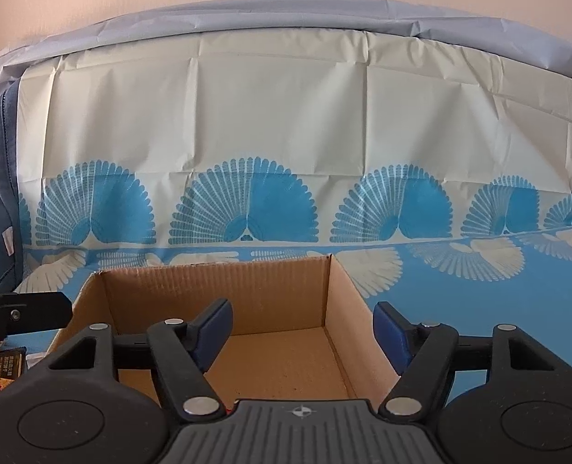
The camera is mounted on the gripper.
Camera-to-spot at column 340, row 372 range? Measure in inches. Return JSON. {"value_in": 13.9}
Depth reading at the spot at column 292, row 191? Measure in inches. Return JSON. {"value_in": 25.0}
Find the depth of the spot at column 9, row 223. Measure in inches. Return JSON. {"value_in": 20.9}
